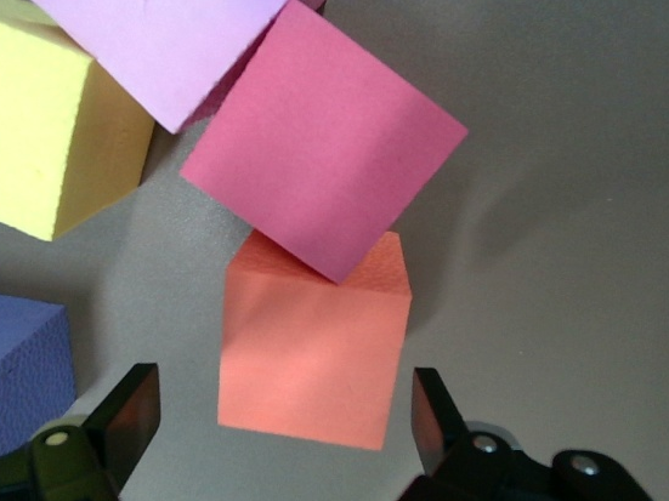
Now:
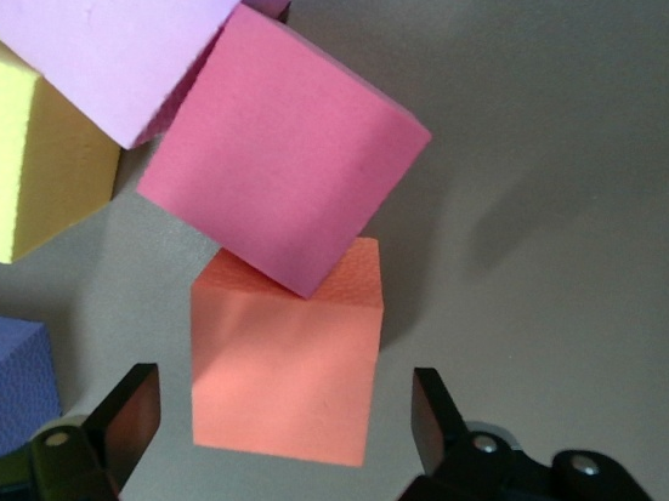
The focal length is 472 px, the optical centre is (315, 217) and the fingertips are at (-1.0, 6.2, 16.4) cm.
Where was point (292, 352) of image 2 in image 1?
[319, 337]
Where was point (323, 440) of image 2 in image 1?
[345, 424]
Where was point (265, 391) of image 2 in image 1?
[291, 373]
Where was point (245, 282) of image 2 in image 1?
[278, 267]
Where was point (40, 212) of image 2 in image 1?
[81, 192]
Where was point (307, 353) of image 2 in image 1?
[334, 338]
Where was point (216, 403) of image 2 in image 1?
[242, 384]
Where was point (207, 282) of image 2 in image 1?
[240, 265]
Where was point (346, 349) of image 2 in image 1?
[373, 335]
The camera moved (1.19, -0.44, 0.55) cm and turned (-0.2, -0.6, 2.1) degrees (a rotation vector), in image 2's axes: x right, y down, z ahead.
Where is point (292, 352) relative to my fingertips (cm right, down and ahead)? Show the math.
In image 1: (319, 337)
Lens distortion: small
Corrected for the turn = (319, 337) rotated by (0.2, 0.6, -2.1) degrees = (328, 335)
Shift in x = 328 - 292 = 36 px
Pixels from centre = 328 - 315 = 13 px
Depth = (focal length * move right - pixels from centre * move ahead) / shift = (472 * 1.19 - 13 * 0.55) / 36 = (561.68 - 7.15) / 36 = 554.53 / 36 = 15.4 cm
Right of the camera = (x - centre x) * depth / focal length = (292 - 315) * 15.4 / 472 = -0.8 cm
Down from the camera = (y - centre y) * depth / focal length = (352 - 217) * 15.4 / 472 = 4.4 cm
Offset = (right, down, depth) - fingertips = (-0.8, 4.4, 15.4) - (-1.0, 6.2, 16.4) = (0.2, -1.8, -1.0) cm
Would the fingertips close on that exact spot? no
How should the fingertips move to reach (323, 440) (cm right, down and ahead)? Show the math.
In image 1: (345, 424)
Lens distortion: small
Corrected for the turn = (345, 424) rotated by (0.2, 0.6, -2.1) degrees = (357, 421)
Shift in x = 357 - 323 = 34 px
Pixels from centre = 357 - 315 = 42 px
Depth = (focal length * move right - pixels from centre * move ahead) / shift = (472 * 1.19 - 42 * 0.55) / 34 = (561.68 - 23.1) / 34 = 538.58 / 34 = 15.8 cm
Right of the camera = (x - centre x) * depth / focal length = (323 - 315) * 15.8 / 472 = 0.3 cm
Down from the camera = (y - centre y) * depth / focal length = (440 - 217) * 15.8 / 472 = 7.5 cm
Offset = (right, down, depth) - fingertips = (0.3, 7.5, 15.8) - (-1.0, 6.2, 16.4) = (1.3, 1.3, -0.6) cm
Would the fingertips close on that exact spot? maybe
